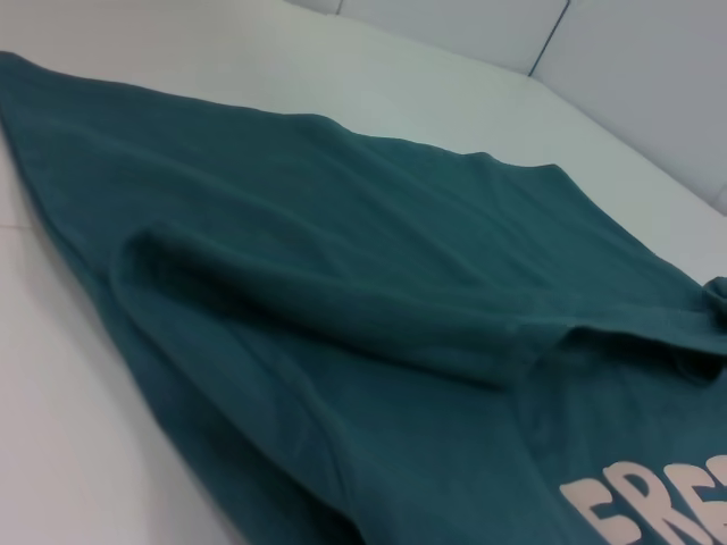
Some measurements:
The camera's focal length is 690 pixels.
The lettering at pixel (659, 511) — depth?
31.5 cm
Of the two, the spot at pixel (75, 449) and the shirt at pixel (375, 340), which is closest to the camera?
The spot at pixel (75, 449)
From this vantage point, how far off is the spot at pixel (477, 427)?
31.3 cm
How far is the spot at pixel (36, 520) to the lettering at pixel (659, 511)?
25.8 cm
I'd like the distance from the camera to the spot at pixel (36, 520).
20.1 cm
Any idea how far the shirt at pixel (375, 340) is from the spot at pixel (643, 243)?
42.4 cm
